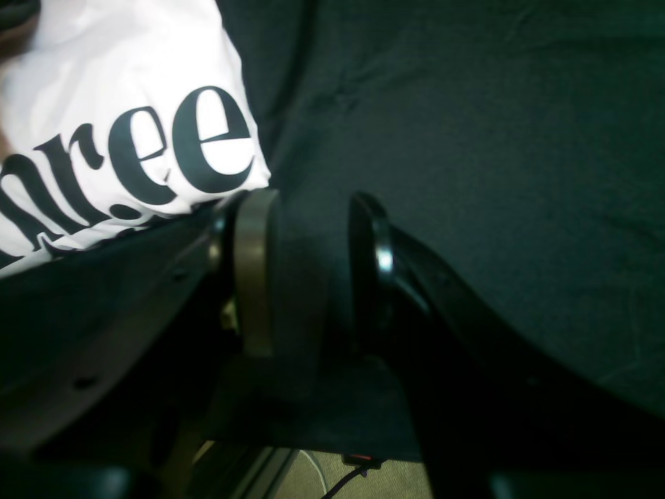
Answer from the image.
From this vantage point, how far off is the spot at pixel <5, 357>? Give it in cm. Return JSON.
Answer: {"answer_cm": 29.5}
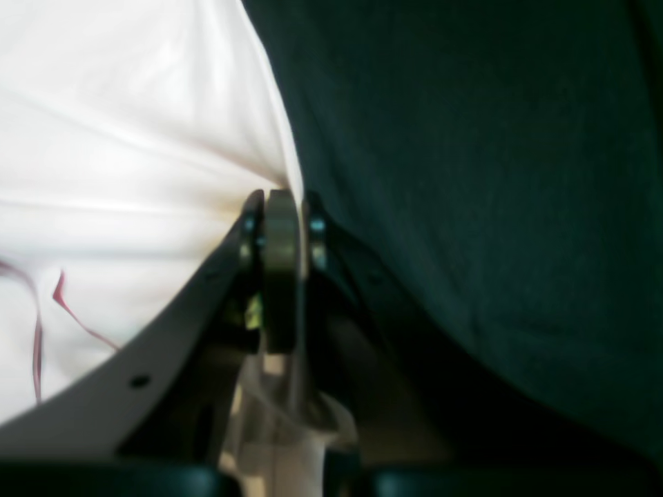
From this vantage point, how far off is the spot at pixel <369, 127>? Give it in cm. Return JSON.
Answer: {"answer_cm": 16.0}
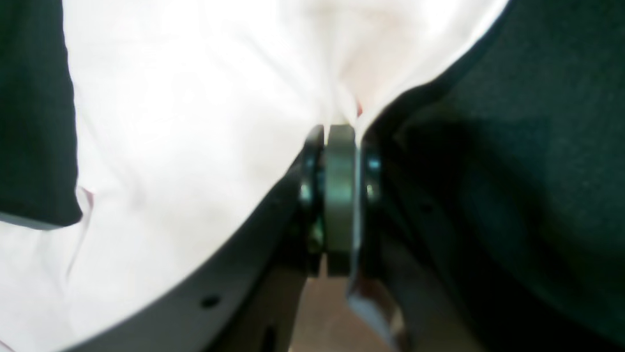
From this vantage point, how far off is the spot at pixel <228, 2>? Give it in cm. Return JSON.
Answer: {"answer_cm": 12.6}
